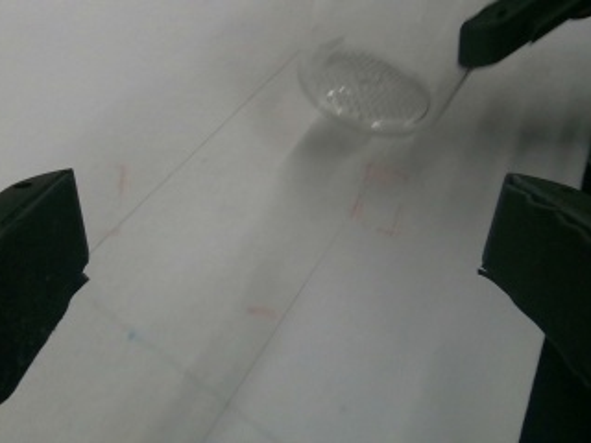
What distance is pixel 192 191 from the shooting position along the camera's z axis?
0.210m

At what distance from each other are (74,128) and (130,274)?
0.328 feet

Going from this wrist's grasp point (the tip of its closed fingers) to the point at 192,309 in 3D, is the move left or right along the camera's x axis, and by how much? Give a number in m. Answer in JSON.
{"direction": "left", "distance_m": 0.042}

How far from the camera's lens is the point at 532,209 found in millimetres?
78

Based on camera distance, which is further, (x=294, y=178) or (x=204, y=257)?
(x=294, y=178)

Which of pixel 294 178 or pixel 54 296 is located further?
pixel 294 178

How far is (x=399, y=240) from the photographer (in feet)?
0.710

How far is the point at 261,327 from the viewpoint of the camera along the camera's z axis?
0.179m

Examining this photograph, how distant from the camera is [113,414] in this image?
15.0 centimetres

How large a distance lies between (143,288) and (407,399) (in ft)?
0.411

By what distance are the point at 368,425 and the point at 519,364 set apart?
79 mm

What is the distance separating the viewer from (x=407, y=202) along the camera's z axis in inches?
9.10

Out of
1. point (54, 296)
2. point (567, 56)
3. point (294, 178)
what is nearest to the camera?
point (54, 296)

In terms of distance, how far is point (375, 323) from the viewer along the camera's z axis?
7.48 inches

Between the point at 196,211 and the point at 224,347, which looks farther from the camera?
the point at 196,211

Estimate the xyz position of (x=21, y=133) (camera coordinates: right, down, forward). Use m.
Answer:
(-0.154, -0.049, 0.211)

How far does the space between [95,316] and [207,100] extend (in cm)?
14.6

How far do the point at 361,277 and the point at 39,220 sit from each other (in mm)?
158

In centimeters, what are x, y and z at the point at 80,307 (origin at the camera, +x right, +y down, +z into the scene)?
(-9.5, 3.8, 16.8)

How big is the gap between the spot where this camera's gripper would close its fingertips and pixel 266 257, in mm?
93

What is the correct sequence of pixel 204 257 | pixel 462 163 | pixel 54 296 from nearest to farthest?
1. pixel 54 296
2. pixel 204 257
3. pixel 462 163

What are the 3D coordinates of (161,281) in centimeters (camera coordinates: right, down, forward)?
(-6.2, 2.8, 18.1)

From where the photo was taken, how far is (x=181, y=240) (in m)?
0.194

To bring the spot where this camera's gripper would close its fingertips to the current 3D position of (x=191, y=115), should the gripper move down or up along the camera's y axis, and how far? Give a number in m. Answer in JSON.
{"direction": "up", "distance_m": 0.060}

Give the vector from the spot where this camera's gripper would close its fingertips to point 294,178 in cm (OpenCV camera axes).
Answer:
(0.4, -2.0, 11.9)

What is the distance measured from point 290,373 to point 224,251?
0.064 meters

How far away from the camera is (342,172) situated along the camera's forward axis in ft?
0.770
